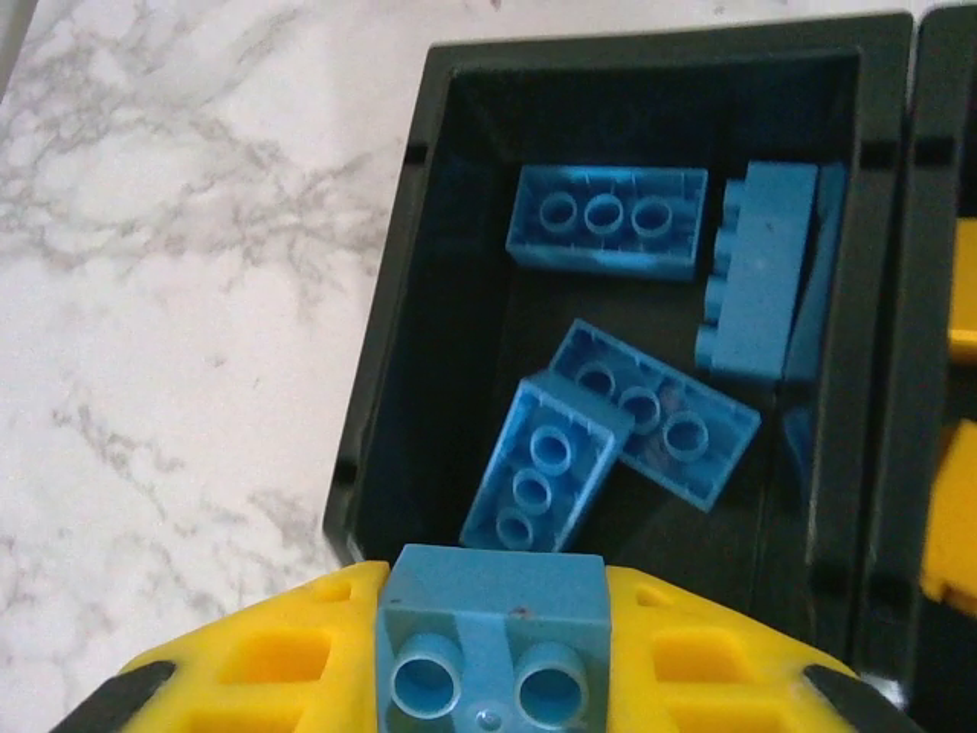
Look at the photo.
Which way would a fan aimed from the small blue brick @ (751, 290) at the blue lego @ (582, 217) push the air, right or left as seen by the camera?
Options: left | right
left
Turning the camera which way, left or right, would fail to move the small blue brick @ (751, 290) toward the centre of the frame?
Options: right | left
left
